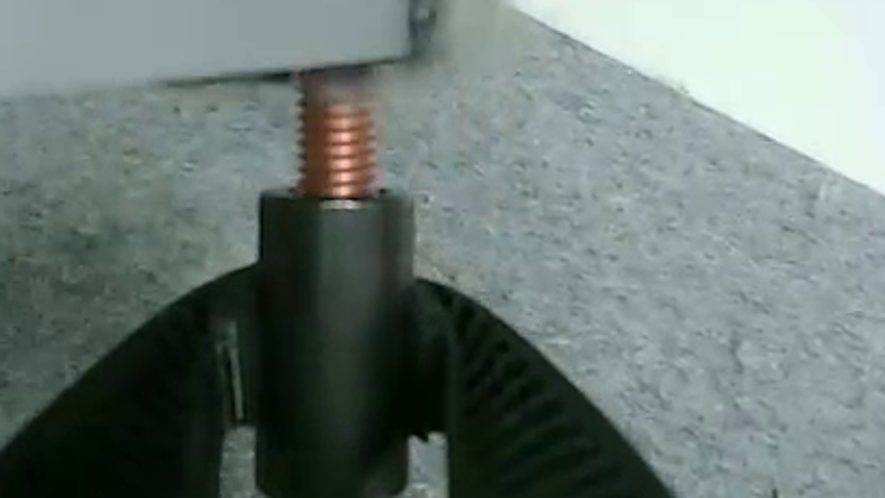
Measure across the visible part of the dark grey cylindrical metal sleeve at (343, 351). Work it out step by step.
True size ≈ 1.8 cm
Endpoints: (260, 350), (407, 353)
Size in pixels = sqrt((407 - 260)^2 + (353 - 350)^2) = 147 px
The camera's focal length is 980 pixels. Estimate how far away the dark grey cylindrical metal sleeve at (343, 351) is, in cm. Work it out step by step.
Distance from the camera = focal length * true size / size in pixels = 980 * 1.8 / 147 = 12.0 cm
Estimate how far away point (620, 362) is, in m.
0.31
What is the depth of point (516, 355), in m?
0.11
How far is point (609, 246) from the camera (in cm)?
36.6
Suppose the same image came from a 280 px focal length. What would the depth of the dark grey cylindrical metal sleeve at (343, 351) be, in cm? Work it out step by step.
Distance from the camera = focal length * true size / size in pixels = 280 * 1.8 / 147 = 3.4 cm
